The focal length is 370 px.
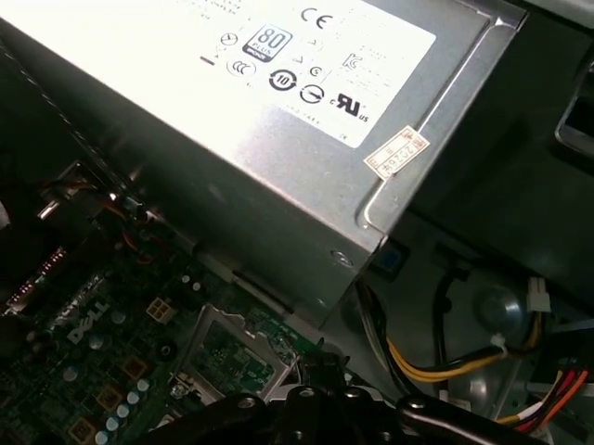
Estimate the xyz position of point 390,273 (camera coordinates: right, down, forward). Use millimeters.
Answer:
(58, 29, 229)

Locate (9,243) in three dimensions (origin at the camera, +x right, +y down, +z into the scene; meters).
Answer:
(-0.122, 0.007, 0.153)

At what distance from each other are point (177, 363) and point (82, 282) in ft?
0.251

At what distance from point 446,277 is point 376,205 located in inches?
6.78

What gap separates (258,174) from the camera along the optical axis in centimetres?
8.1

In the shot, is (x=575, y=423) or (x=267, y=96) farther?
(x=575, y=423)

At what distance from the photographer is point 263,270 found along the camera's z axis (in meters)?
0.168

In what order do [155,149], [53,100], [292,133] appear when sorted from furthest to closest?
[53,100] → [155,149] → [292,133]

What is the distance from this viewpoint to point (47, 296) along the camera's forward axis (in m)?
0.211

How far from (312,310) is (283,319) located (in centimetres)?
4.4

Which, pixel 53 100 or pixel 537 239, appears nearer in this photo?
pixel 53 100

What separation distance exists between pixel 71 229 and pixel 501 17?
0.692ft

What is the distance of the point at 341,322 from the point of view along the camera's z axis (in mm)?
218

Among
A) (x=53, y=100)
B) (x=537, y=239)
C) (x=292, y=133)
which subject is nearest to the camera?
(x=292, y=133)

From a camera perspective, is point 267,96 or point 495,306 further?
point 495,306

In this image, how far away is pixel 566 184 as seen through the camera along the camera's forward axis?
0.148 metres

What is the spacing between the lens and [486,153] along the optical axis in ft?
0.536

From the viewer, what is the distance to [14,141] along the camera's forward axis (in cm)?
15.8

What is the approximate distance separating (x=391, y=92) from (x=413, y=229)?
16.4cm

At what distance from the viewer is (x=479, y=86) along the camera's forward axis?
9.0 cm

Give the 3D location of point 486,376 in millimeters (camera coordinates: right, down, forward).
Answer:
(109, 86, 209)

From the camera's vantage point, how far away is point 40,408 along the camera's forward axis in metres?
0.190
